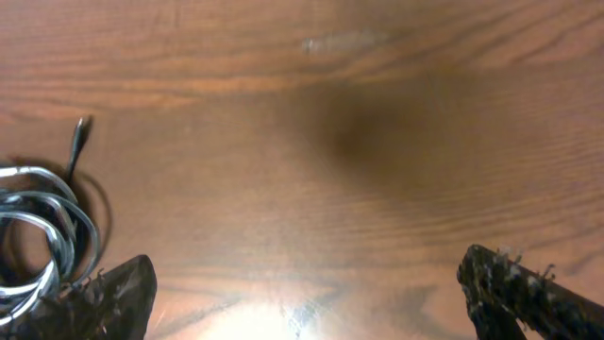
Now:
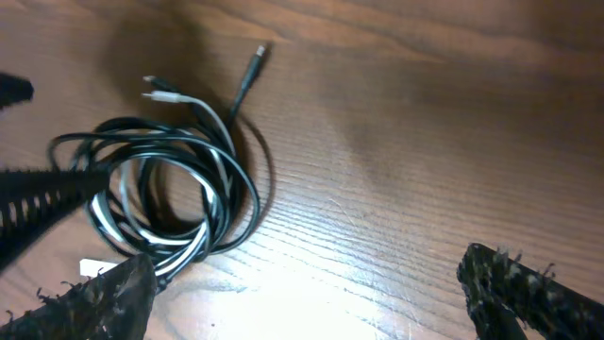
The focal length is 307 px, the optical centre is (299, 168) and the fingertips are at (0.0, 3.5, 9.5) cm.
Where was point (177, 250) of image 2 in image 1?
[28, 295]
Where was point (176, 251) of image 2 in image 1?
[26, 296]
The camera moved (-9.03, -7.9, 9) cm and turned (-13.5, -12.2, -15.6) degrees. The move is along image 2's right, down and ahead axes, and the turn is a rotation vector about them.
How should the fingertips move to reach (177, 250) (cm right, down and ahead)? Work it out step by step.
Same point in image 1: (28, 295)
Lens distortion: small
With the camera's turn undone = (28, 295) rotated by (13.5, 12.2, 15.6) degrees = (124, 151)
Shift in y = 151 - 250 = -99 px
Pixels from centre = 151 - 168 = -17 px
Depth = (focal length * move down - pixels from centre * move ahead) / shift = (307 * (-7.9) - (-17) * 9) / (-99) = (-2425.3 - (-153)) / (-99) = -2272.3 / (-99) = 23.0 cm
Right of the camera = (x - centre x) * depth / focal length = (177 - 299) * 23.0 / 307 = -9.1 cm
Down from the camera = (y - centre y) * depth / focal length = (250 - 168) * 23.0 / 307 = 6.1 cm
Offset = (right, down, depth) - fingertips = (-9.1, 6.1, 23.0) - (0.0, 3.5, 9.5) = (-9.1, 2.6, 13.5) cm
Between the fingers? no
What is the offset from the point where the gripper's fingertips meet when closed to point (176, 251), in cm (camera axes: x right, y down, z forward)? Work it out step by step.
Same point in image 1: (26, 296)
Lens distortion: small
With the camera's turn undone = (26, 296) rotated by (13.5, 12.2, 15.6) degrees = (122, 151)
Shift in y = 151 - 251 = -100 px
Pixels from centre = 151 - 168 = -17 px
Depth = (focal length * move down - pixels from centre * move ahead) / shift = (307 * (-7.9) - (-17) * 9) / (-100) = (-2425.3 - (-153)) / (-100) = -2272.3 / (-100) = 22.7 cm
Right of the camera = (x - centre x) * depth / focal length = (176 - 299) * 22.7 / 307 = -9.1 cm
Down from the camera = (y - centre y) * depth / focal length = (251 - 168) * 22.7 / 307 = 6.1 cm
Offset = (right, down, depth) - fingertips = (-9.1, 6.1, 22.7) - (0.0, 3.5, 9.5) = (-9.1, 2.6, 13.2) cm
Between the fingers? no
